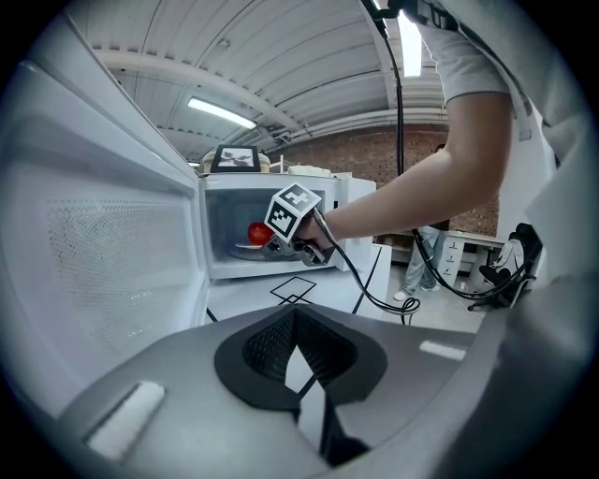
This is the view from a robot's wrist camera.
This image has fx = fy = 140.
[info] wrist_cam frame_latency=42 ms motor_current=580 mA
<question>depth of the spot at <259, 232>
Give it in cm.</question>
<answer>41.3 centimeters</answer>
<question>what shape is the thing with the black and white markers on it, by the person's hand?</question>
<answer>it's shaped like a cube.</answer>
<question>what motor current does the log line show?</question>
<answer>the log line shows a motor current of 580 mA.</answer>
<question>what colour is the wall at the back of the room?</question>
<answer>reddish brown</answer>
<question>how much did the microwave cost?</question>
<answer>i can't tell what it cost from a photo.</answer>
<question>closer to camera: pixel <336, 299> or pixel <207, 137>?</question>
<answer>pixel <336, 299></answer>
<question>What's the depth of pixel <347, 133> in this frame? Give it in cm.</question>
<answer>228.7 centimeters</answer>
